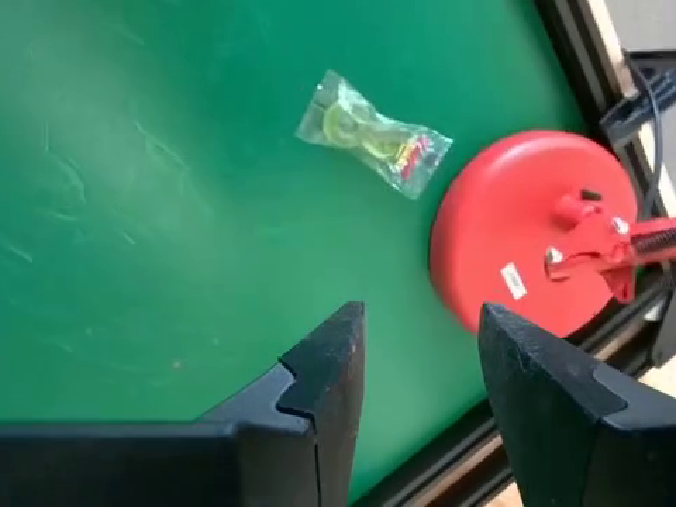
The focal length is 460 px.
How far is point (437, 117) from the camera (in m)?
0.274
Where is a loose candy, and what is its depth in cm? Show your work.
Position in the image: (372, 134)
Edges: (310, 100), (434, 173)
Span in pixels = sqrt((434 - 310)**2 + (173 - 100)**2) = 144 px
True span ~ 7.9 cm
Distance = focal length * true span / span in pixels = 460 * 7.9 / 144 = 25.2 cm
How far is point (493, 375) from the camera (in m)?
0.096
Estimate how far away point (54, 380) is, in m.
0.255
